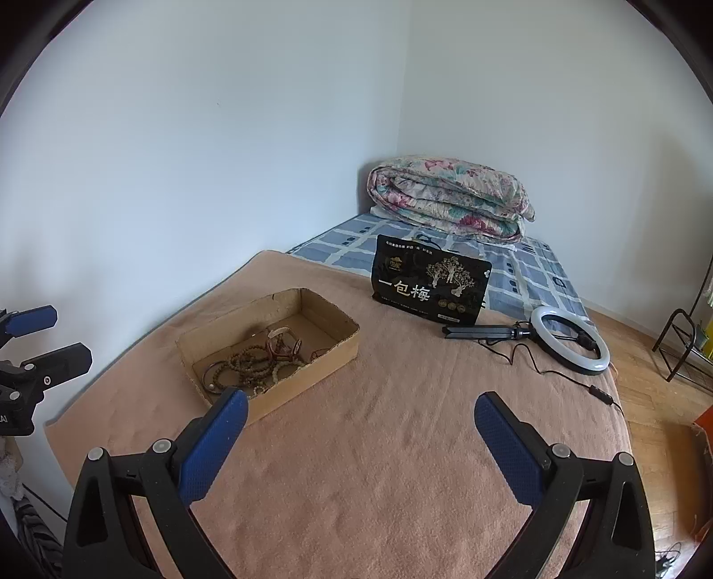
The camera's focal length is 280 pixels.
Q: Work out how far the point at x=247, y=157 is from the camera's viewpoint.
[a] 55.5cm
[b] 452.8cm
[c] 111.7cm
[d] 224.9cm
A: a
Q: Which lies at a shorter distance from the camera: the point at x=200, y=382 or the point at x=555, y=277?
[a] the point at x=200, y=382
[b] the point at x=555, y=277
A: a
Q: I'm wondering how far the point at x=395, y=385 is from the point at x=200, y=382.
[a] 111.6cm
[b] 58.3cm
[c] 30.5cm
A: c
